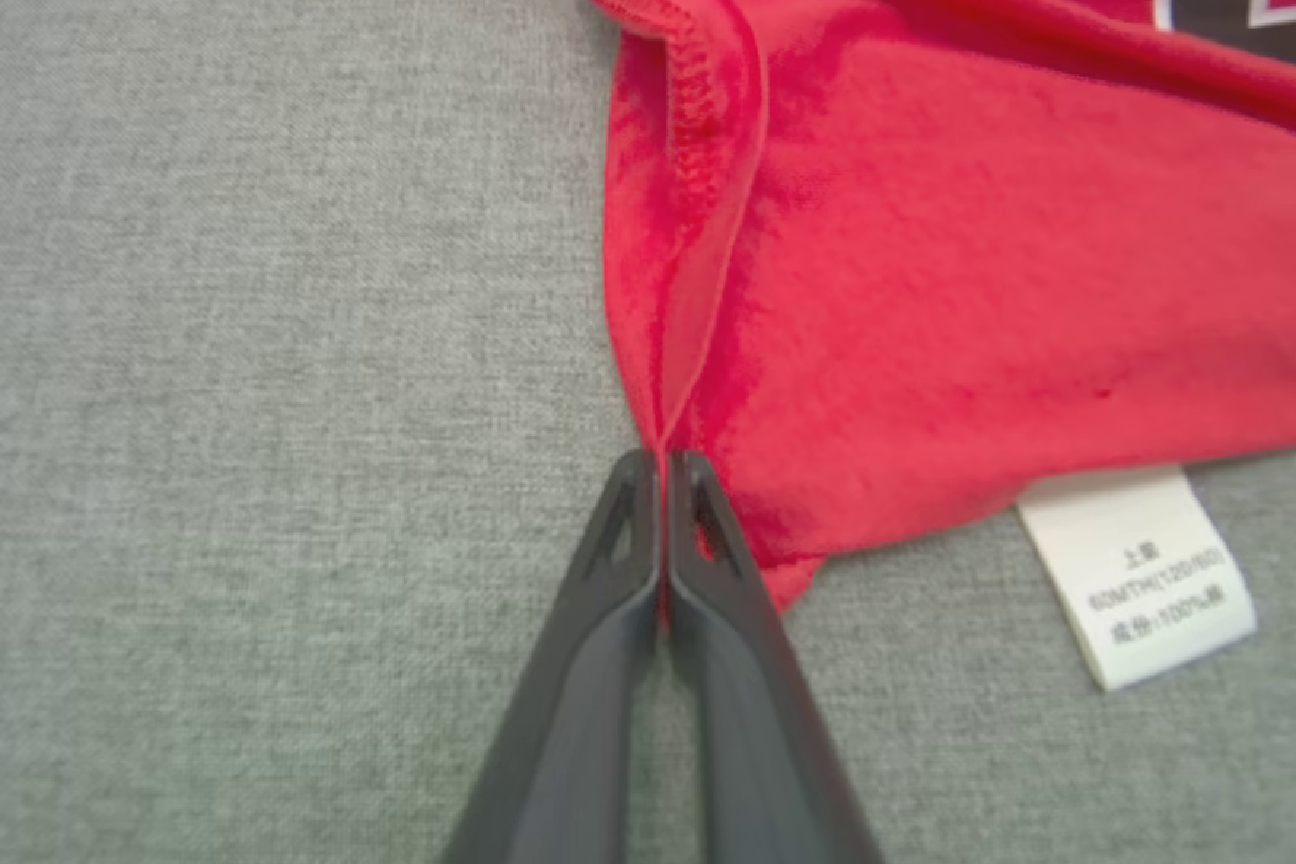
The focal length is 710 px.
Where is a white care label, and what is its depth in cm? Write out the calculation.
Position in the image: (1137, 574)
Edge pixels: (1096, 473), (1185, 663)
Size in the image = √((1185 − 1096)² + (663 − 473)²) = 210 px
Physical size ≈ 2.9 cm
Distance = focal length × physical size / size in the image = 710 × 2.9 / 210 = 9.8 cm
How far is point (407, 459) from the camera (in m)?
0.104
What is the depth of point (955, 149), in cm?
12.7
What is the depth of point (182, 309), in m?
0.112
